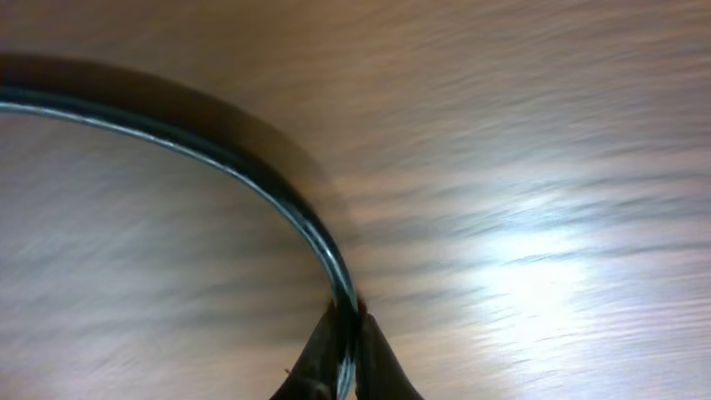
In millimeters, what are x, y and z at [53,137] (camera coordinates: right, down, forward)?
(-60, -13, 72)

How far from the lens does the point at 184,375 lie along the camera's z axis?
101 mm

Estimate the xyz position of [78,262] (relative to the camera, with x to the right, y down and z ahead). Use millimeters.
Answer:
(-65, 15, 84)

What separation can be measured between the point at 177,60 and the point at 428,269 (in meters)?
0.073

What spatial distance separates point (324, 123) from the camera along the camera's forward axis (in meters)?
0.075

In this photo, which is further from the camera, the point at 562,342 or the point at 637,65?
the point at 562,342

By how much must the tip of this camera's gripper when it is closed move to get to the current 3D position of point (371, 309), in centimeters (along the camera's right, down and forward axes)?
(0.5, -0.6, 0.1)

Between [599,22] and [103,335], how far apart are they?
0.136m

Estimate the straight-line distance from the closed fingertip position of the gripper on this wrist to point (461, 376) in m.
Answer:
0.041

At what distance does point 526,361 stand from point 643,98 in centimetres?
7.8

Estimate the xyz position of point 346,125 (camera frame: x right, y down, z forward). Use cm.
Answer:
(-0.1, -1.6, 7.5)

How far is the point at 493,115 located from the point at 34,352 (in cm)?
12.9

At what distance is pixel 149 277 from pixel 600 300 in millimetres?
120

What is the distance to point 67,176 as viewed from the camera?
0.076 metres

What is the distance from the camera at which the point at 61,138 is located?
2.85 inches

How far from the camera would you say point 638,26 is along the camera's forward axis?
7.1 cm

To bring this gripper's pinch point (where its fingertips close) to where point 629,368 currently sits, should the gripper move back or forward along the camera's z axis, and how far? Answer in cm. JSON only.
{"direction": "forward", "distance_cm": 1.9}

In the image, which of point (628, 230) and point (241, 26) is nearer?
point (241, 26)

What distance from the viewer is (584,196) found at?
86mm

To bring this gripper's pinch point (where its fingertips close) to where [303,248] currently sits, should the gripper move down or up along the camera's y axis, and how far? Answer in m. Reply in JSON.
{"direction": "up", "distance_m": 0.023}

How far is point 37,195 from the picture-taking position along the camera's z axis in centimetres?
7.7

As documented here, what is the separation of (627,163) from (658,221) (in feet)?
0.068

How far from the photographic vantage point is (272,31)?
6.7 cm

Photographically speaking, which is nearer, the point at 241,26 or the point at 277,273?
the point at 241,26

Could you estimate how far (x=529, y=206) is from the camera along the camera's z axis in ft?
0.284
